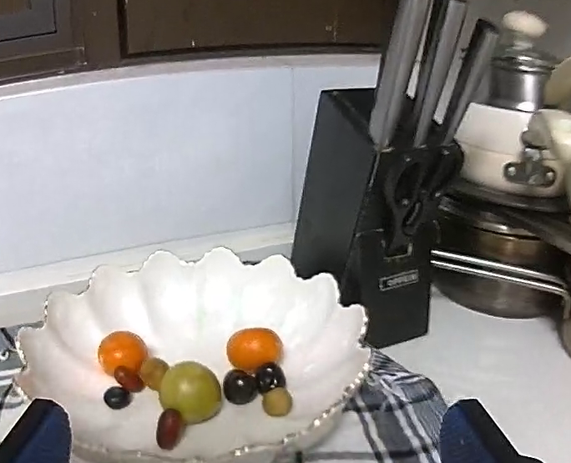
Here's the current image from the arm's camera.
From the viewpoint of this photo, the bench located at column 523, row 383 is 0.426 metres away.
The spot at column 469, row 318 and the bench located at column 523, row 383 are 0.115 metres apart.
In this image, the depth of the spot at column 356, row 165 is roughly 0.419 metres.
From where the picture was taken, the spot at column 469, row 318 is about 0.530 metres away.
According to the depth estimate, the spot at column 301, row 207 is 0.539 metres from the camera.
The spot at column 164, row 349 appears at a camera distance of 0.468 metres.
